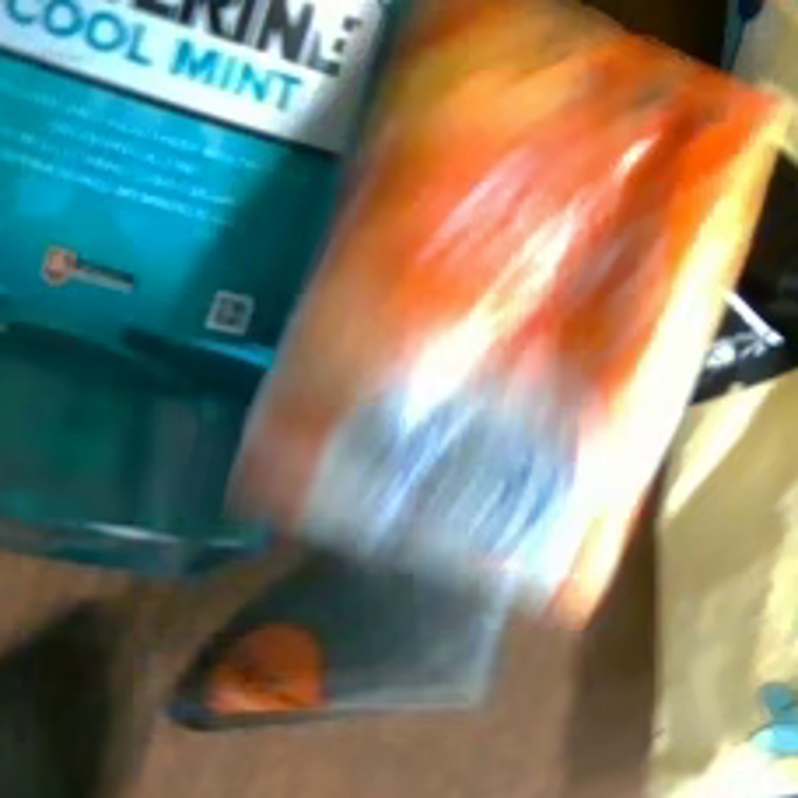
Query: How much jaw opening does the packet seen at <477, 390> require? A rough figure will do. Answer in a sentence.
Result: The true width of the packet seen at <477, 390> is 0.06 m.
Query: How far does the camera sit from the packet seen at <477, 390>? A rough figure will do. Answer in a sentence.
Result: From where the picture was taken, the packet seen at <477, 390> is about 0.16 m away.
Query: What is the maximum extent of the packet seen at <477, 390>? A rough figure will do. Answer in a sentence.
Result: The physical length of the packet seen at <477, 390> comes to roughly 0.08 m.
